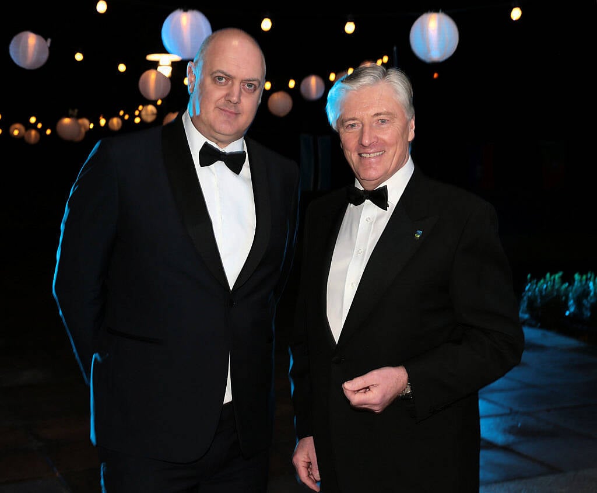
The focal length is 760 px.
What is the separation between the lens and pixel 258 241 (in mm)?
2559

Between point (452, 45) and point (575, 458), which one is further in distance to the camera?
point (452, 45)

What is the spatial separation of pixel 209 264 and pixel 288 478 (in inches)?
97.1

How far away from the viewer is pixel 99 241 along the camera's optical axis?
246 cm

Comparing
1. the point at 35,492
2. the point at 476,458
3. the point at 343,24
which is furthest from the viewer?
the point at 343,24

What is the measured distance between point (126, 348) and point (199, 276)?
1.11ft

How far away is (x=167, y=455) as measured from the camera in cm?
246

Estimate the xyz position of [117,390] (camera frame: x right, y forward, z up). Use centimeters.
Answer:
(-60, 251, -48)

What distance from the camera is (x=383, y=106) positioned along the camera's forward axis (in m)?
2.41

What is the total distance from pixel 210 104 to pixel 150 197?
41 cm

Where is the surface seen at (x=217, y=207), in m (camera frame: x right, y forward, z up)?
(-0.28, 2.59, 0.13)

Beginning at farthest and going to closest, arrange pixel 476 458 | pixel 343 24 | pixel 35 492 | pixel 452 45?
pixel 343 24, pixel 452 45, pixel 35 492, pixel 476 458

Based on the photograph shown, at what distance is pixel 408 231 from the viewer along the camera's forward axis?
2.32m

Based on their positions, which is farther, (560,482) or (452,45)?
(452,45)

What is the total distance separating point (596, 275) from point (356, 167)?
10.5 m

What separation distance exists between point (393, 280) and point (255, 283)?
0.51 metres

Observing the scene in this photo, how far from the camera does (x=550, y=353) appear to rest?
7797mm

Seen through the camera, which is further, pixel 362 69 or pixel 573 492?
pixel 573 492

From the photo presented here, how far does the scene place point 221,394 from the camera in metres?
2.50

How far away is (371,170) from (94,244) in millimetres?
927

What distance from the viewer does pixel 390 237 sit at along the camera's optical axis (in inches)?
91.4

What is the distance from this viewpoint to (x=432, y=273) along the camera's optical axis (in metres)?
2.27

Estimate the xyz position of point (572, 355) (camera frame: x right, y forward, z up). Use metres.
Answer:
(2.79, 7.74, -1.11)
